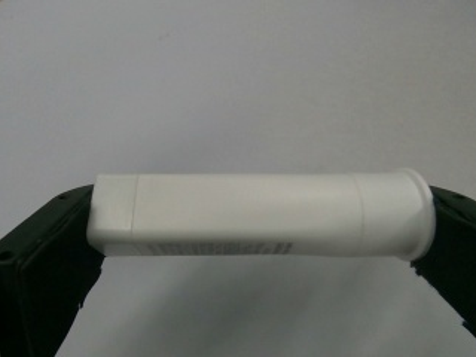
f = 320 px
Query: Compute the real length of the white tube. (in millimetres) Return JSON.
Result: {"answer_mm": 82}
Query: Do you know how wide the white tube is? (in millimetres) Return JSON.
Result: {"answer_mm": 19}
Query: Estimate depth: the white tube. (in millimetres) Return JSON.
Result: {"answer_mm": 78}
